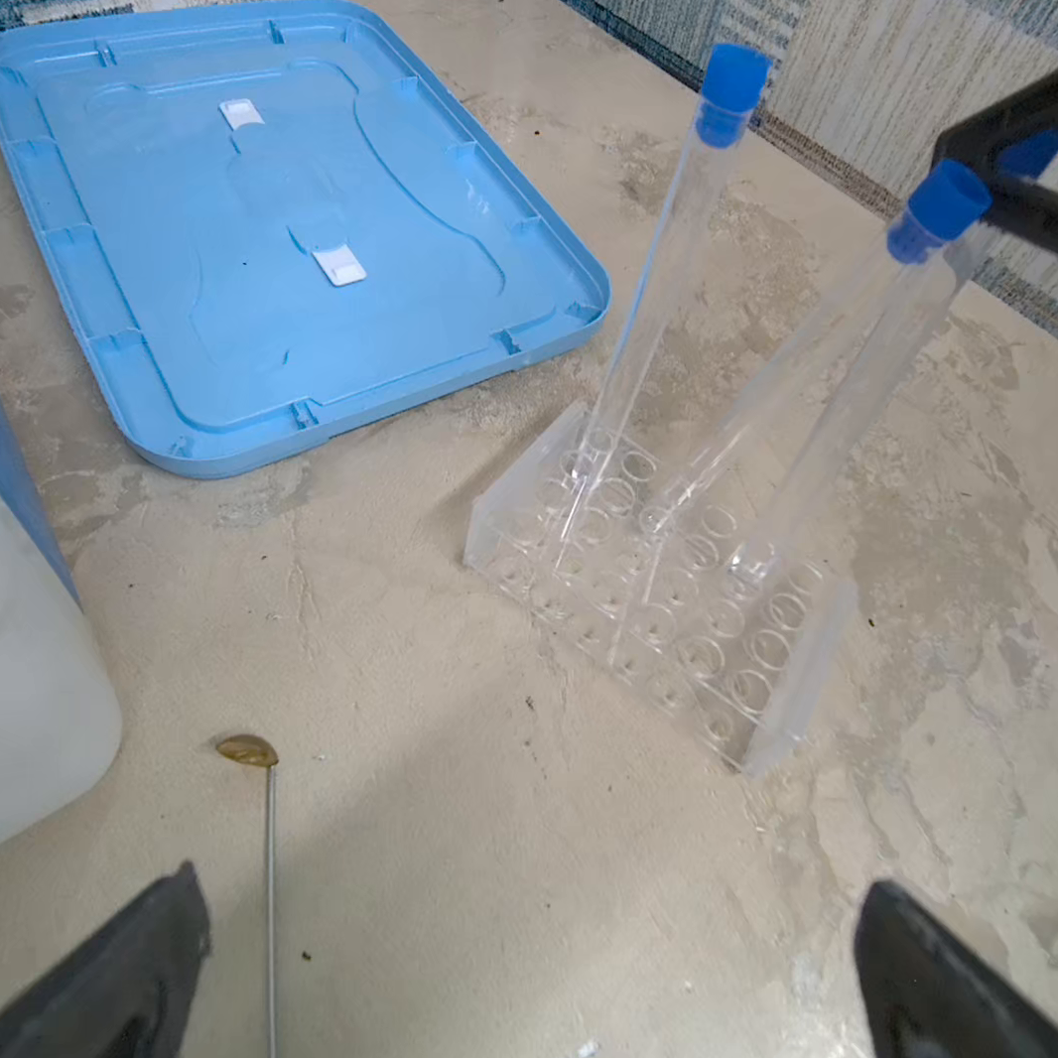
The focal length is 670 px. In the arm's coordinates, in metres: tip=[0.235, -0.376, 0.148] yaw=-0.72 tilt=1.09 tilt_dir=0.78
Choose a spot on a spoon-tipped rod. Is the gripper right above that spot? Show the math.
Spoon-tipped rod: pixel (270, 944)
Going straight down, the gripper lands at: (463, 989)
Offset right in the image ≈ -0.058 m
Offset up in the image ≈ 0.010 m
Image right, in the arm's axes = (cos(yaw), sin(yaw)) = (cos(-0.72), sin(-0.72)) = (0.752, -0.659)
Image up, in the arm's axes = (-sin(yaw), cos(yaw)) = (0.659, 0.752)
Move = offset right * image right + offset up * image up = -0.058 * (0.752, -0.659) + 0.010 * (0.659, 0.752) = (-0.037, 0.046) m
New position = tip + move = (0.235, -0.376) + (-0.037, 0.046) = (0.198, -0.330) m
Length of the move = sqrt((-0.037)^2 + 0.046^2) = 0.059 m
Lined up (within 0.02 m)? 0.059 >= 0.02, so no
